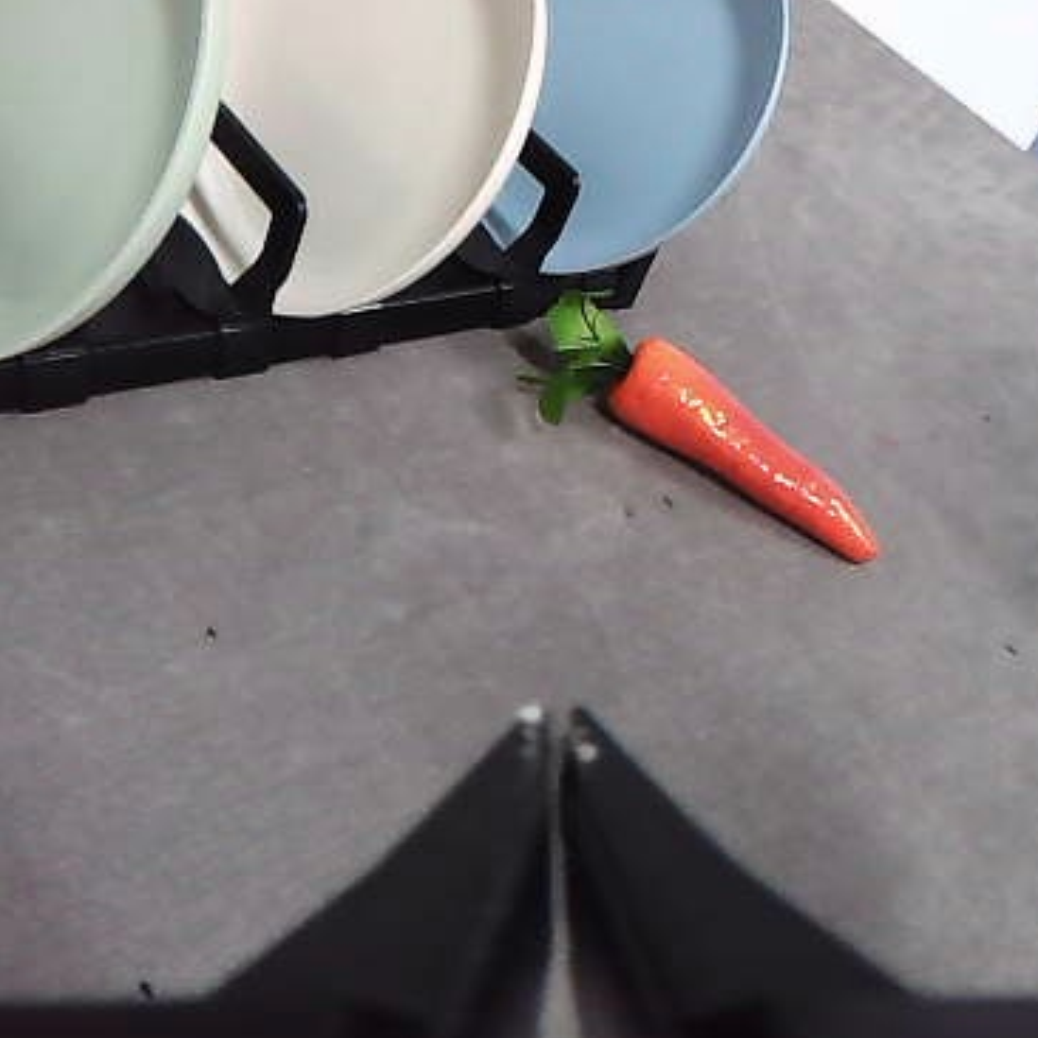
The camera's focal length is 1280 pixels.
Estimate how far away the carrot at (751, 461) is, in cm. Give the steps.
Real size ≈ 15.9 cm
Opposite edges: (556, 352), (865, 525)
Apparent size = √((865 - 556)² + (525 - 352)²) = 354 px
Distance = focal length × real size / apparent size = 1280 × 15.9 / 354 = 57.5 cm
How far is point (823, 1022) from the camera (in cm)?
5.6
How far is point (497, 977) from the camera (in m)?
0.095
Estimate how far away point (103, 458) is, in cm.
46.2
